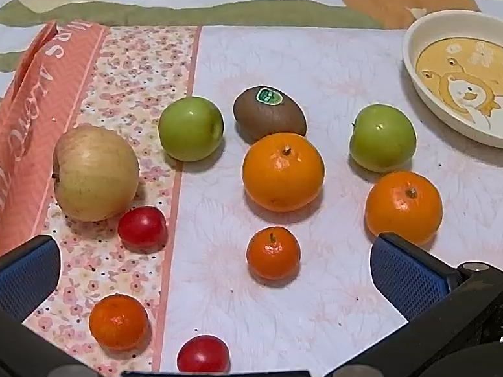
If the brown kiwi were picked up and set down at the pale yellow apple, it would have traveled across the image to the left.
compared to the red cherry tomato at x=144, y=228, the small mandarin is more to the right in this shot.
Sliding the small mandarin over to the brown kiwi would move it in the image in this vertical direction: up.
The way the pale yellow apple must go, vertically in the frame, to land at the small mandarin is down.
The vertical direction in the picture that takes the brown kiwi to the red cherry tomato at x=144, y=228 is down.
